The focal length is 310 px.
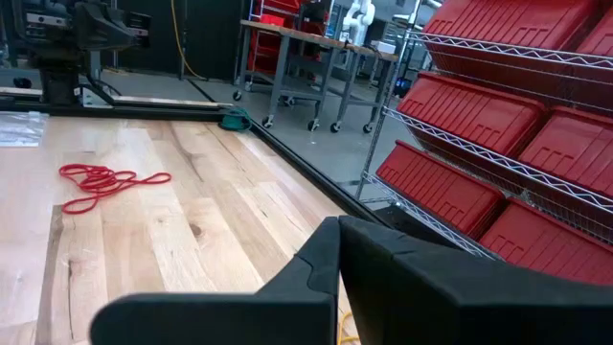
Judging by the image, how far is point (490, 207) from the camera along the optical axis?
1.172 metres

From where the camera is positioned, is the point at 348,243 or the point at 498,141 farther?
the point at 498,141

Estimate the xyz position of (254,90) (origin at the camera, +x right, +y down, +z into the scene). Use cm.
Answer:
(-75.0, -117.4, 435.0)

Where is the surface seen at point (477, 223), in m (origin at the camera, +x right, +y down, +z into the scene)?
(0.651, 0.189, 1.183)

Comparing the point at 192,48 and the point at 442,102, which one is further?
the point at 192,48

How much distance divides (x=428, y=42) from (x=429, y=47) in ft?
0.166

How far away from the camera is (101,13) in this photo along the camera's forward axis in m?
0.438

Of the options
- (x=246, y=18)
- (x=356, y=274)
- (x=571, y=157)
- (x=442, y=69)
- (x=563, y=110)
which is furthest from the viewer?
(x=246, y=18)

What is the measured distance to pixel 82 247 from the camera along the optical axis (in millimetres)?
300

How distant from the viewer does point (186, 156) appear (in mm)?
537

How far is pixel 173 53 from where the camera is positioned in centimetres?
386.1

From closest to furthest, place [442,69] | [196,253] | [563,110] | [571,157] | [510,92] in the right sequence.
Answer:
[196,253], [571,157], [563,110], [510,92], [442,69]

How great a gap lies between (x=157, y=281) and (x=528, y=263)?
3.745 feet

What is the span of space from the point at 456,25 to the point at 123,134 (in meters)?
1.228

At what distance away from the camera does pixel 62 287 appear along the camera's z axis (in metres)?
0.256

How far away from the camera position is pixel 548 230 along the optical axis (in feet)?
3.263

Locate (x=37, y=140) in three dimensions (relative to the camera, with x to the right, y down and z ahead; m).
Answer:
(-0.416, -0.052, 0.473)

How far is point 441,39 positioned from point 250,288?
1246 millimetres

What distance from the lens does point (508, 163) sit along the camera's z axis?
1.008m

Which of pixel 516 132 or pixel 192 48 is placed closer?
pixel 516 132

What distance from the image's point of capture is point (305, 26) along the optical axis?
3497 mm

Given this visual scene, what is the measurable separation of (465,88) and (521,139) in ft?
1.018

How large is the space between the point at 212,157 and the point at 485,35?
3.491ft
